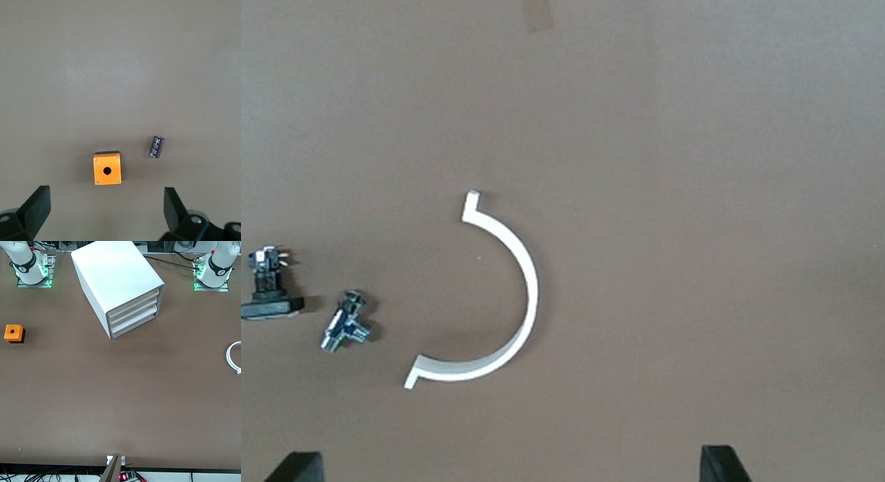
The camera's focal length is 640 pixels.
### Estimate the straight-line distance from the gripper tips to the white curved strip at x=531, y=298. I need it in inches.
16.7 inches

